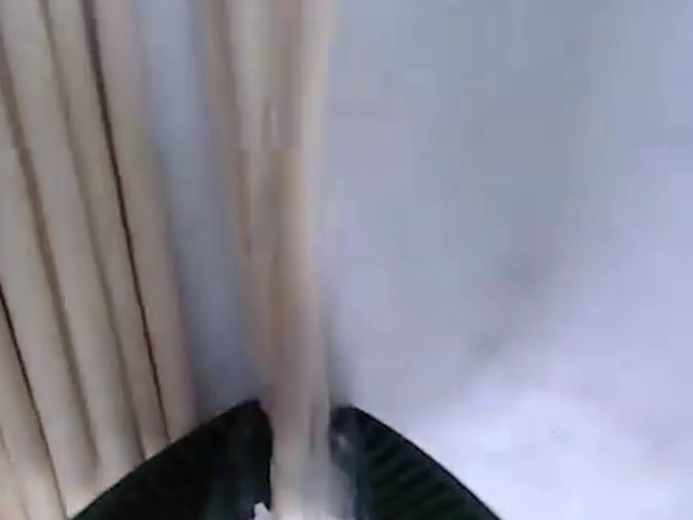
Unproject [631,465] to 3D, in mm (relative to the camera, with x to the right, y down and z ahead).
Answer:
(56, 41, 150)

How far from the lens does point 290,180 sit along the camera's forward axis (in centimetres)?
11.6

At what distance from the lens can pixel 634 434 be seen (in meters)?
0.15

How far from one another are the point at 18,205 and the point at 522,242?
83mm

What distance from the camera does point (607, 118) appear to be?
0.13 m

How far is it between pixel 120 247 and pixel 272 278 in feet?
0.08

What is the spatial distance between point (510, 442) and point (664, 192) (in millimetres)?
53

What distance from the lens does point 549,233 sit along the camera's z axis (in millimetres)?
132

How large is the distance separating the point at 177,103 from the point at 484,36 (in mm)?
49

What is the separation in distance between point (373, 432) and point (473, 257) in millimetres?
35

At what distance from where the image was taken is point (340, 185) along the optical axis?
121 mm

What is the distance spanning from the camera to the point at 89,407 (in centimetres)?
12.2

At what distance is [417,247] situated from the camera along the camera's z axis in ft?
0.42

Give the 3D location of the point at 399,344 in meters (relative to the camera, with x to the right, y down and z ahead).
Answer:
(0.010, 0.015, 0.134)

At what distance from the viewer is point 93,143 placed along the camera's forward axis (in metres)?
0.11

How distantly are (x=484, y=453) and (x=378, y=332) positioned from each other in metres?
0.03

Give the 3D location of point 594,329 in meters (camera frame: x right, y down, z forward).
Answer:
(0.045, 0.013, 0.139)

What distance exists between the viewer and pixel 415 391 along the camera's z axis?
137 millimetres
